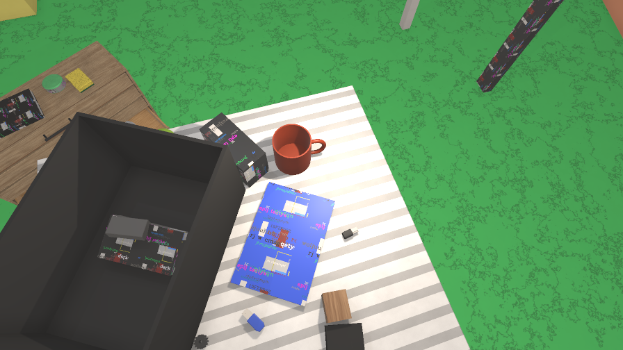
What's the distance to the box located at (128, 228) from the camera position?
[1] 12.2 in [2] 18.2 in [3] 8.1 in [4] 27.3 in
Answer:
[4]
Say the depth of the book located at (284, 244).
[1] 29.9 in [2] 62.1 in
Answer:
[1]
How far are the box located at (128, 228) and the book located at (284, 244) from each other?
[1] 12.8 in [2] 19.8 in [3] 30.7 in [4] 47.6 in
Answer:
[1]
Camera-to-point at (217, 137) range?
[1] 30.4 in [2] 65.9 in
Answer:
[1]
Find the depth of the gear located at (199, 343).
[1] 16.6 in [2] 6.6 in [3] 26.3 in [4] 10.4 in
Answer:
[3]
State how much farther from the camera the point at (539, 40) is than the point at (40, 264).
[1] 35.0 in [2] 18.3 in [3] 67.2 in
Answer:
[3]
